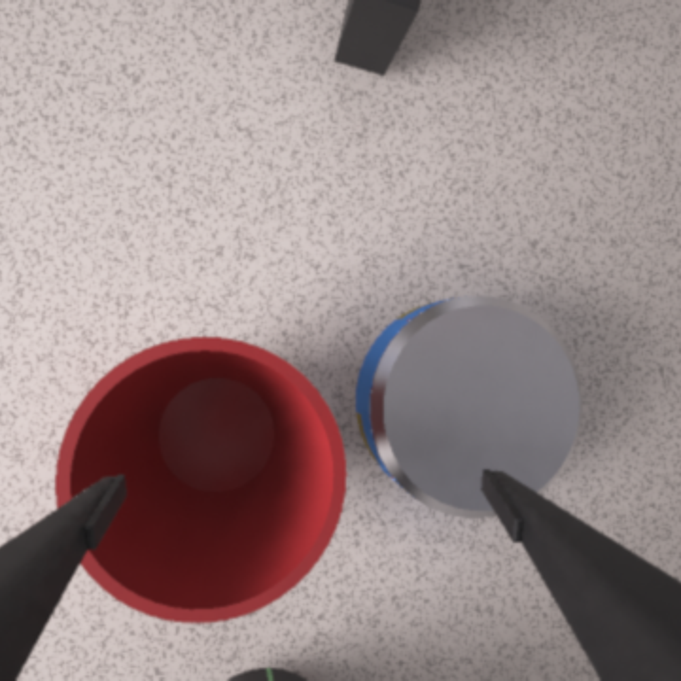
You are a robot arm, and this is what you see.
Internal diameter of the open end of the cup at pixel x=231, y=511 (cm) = 7
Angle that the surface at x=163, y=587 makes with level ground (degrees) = 87
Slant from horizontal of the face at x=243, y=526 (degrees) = 77
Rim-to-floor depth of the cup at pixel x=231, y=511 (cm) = 7
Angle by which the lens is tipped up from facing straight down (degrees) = 10
